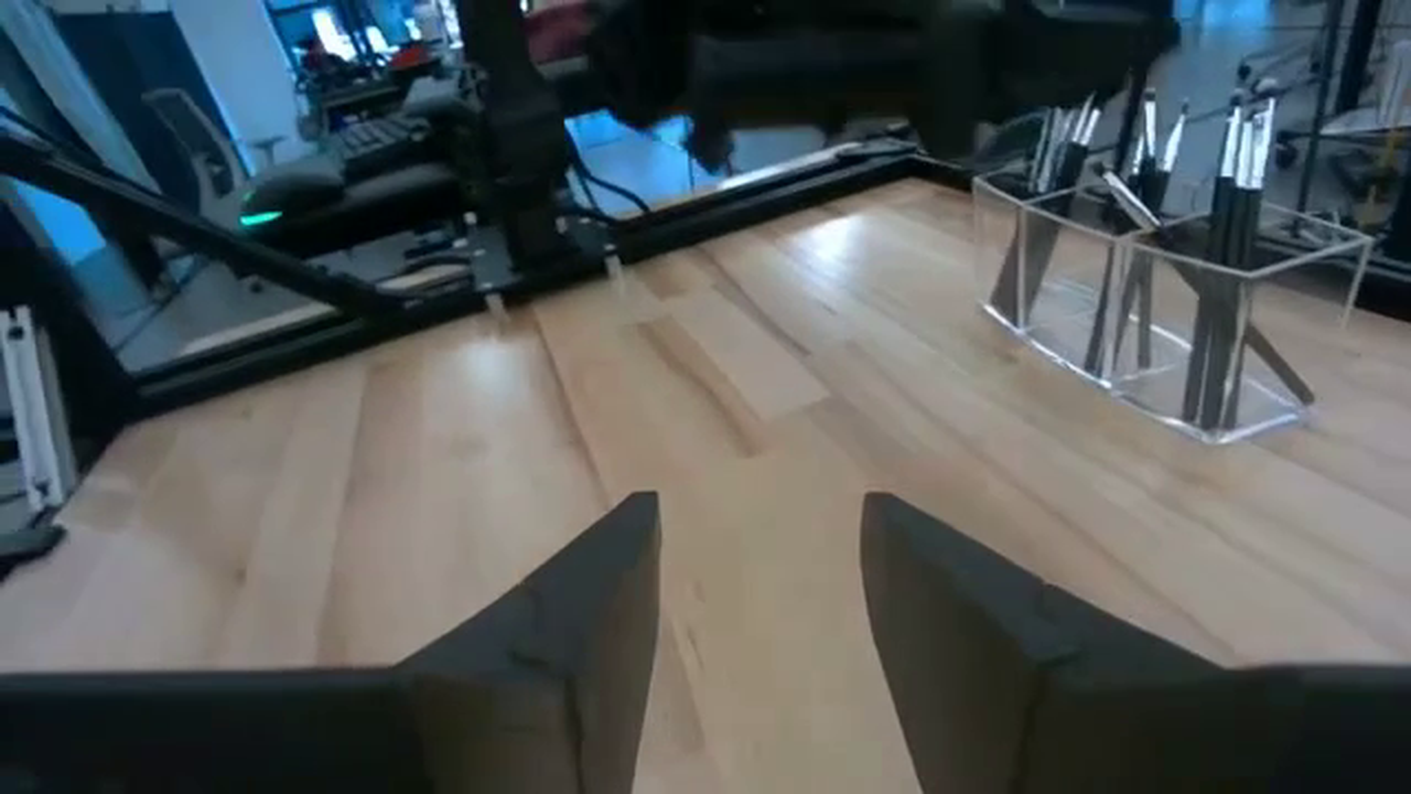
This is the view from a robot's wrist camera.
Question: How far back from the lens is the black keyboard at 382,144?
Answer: 0.950 metres, roughly.

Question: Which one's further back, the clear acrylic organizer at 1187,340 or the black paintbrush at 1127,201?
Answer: Probably the black paintbrush.

